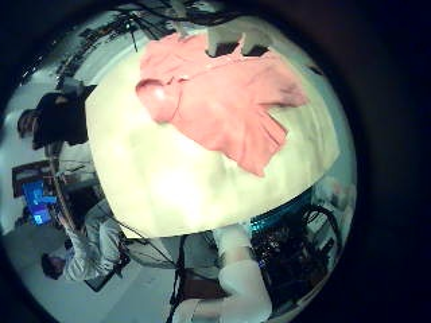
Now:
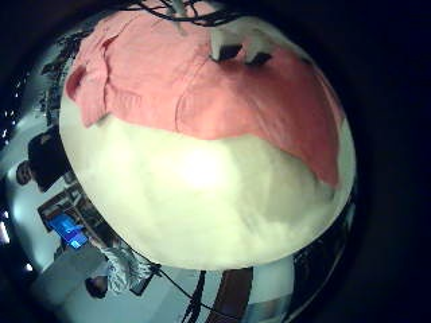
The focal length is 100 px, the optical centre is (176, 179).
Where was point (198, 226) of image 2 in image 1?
[192, 185]
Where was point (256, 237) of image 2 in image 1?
[218, 195]
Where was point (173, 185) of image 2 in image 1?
[188, 162]
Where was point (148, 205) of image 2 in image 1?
[169, 171]
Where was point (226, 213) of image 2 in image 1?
[206, 178]
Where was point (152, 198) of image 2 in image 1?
[174, 167]
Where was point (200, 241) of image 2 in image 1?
[190, 197]
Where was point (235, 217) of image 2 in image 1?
[209, 181]
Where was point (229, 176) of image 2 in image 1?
[210, 162]
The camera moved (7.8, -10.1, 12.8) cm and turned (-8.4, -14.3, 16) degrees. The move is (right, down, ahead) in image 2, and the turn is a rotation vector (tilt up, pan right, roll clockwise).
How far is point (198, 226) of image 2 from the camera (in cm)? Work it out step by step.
In image 1: (192, 185)
Lens distortion: small
Corrected for the turn = (192, 185) rotated by (8.4, 14.3, -16) degrees = (218, 162)
Parallax in y = 162 - 226 = -64 px
Pixels from centre = 162 - 179 = -17 px
Depth = (focal length * move down - pixels from centre * move ahead) / parallax = (100 * (-10.1) - (-17) * 12.8) / (-64) = (-1010 - (-217.6)) / (-64) = -792.4 / (-64) = 12.4 cm
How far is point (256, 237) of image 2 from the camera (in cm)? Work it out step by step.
In image 1: (218, 195)
Lens distortion: too large to triangulate
Estimated depth: about 8.8 cm
